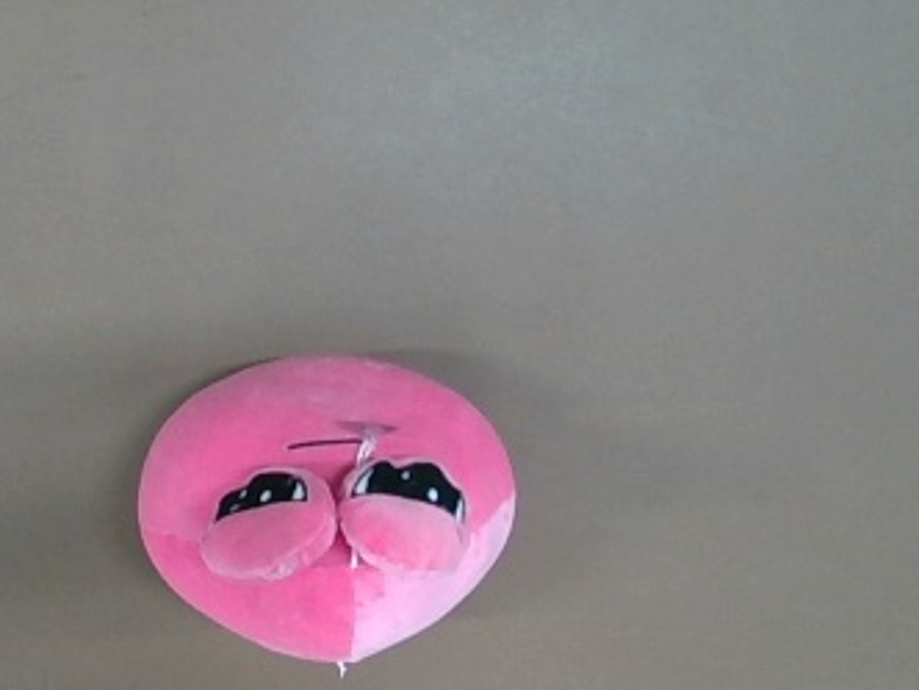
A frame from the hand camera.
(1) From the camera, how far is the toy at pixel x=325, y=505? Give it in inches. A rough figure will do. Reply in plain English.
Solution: From where the picture was taken, the toy at pixel x=325, y=505 is about 17 in away.
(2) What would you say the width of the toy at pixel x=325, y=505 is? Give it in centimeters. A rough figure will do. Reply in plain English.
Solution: The breadth of the toy at pixel x=325, y=505 is about 18 cm.
